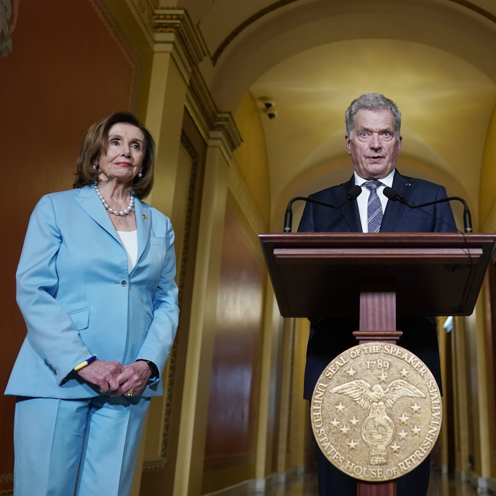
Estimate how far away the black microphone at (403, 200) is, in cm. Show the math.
Opposite edges: (383, 189), (472, 228)
Actual size across the view ≈ 24.2 cm
Size in pixels = √((472 − 383)² + (228 − 189)²) = 97 px
Focal length ≈ 600 px
Distance = focal length × actual size ÷ size in pixels = 600 × 24.2 ÷ 97 = 149.7 cm
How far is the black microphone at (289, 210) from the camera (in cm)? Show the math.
Opposite edges: (283, 224), (359, 186)
Actual size across the view ≈ 21.8 cm
Size in pixels = √((359 − 283)² + (224 − 186)²) = 85 px
Distance = focal length × actual size ÷ size in pixels = 600 × 21.8 ÷ 85 = 153.9 cm
